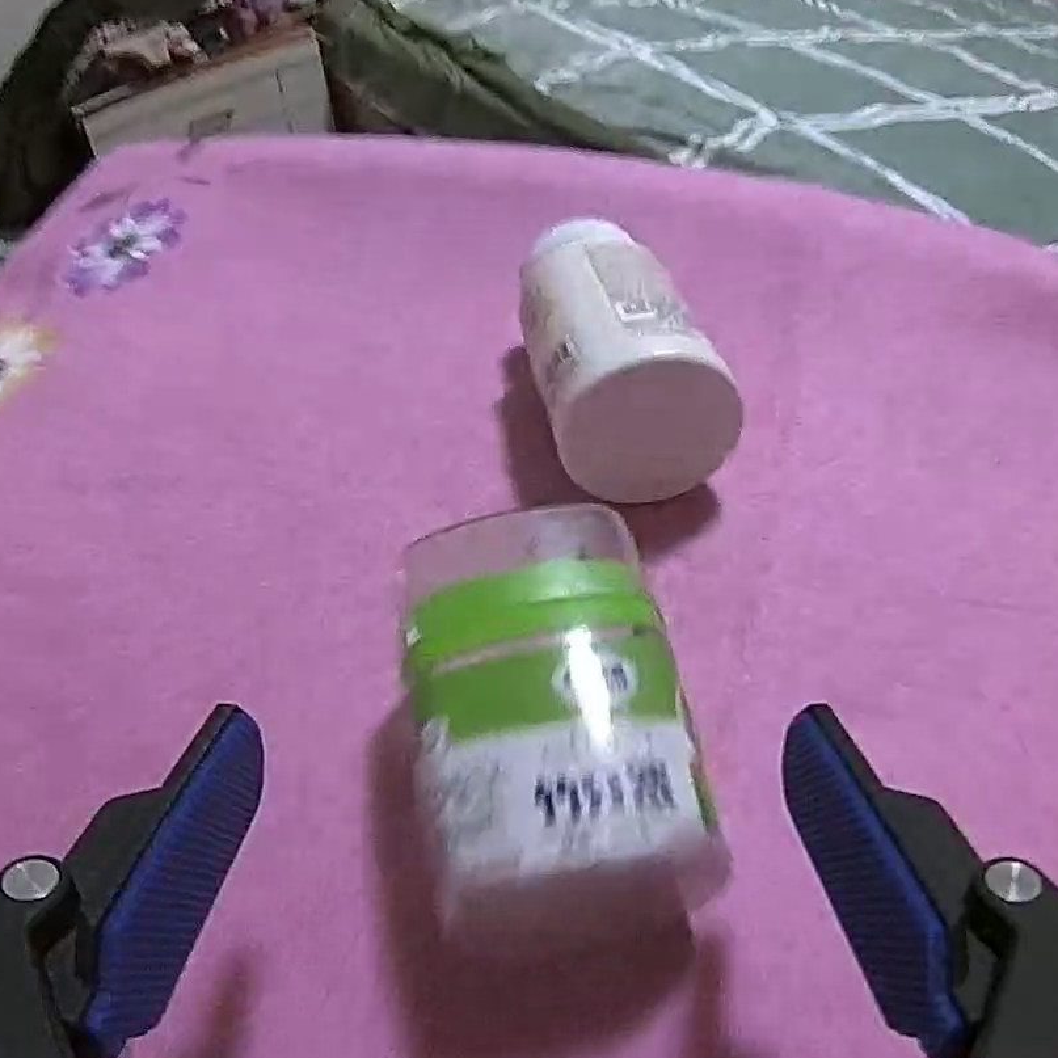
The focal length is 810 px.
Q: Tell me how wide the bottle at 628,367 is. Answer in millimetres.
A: ~45mm
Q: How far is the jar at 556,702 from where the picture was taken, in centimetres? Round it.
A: ~12cm
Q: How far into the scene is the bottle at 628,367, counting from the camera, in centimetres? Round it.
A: ~19cm
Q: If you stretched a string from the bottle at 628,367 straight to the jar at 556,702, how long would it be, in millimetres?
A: ~91mm
